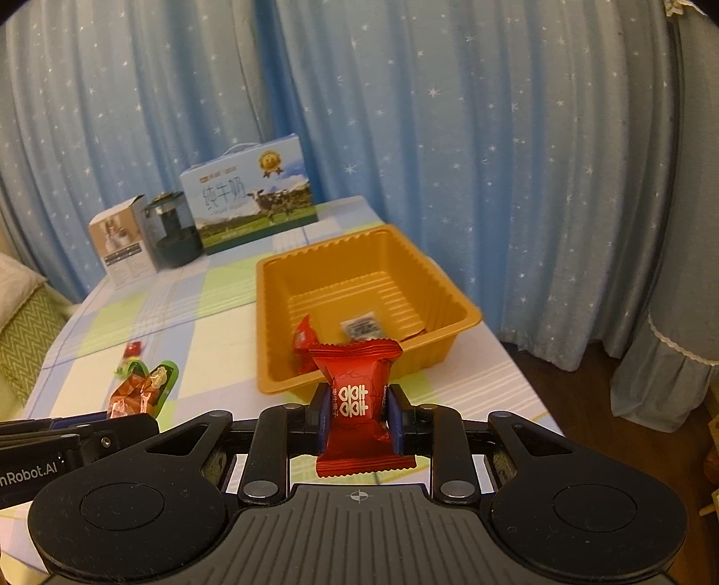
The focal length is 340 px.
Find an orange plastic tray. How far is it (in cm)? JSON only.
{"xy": [340, 279], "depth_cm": 51.7}
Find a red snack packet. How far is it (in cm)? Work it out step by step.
Position in the image: (355, 370)
Edge pixels: (353, 343), (366, 472)
Apparent span = √((366 - 353)² + (472 - 343)²) = 130 px
Actual span ≈ 5.4 cm
Distance = focal length × actual span / apparent span = 340 × 5.4 / 130 = 14.1 cm
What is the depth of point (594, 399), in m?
1.036
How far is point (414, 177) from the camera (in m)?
0.880
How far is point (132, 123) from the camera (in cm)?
77.1
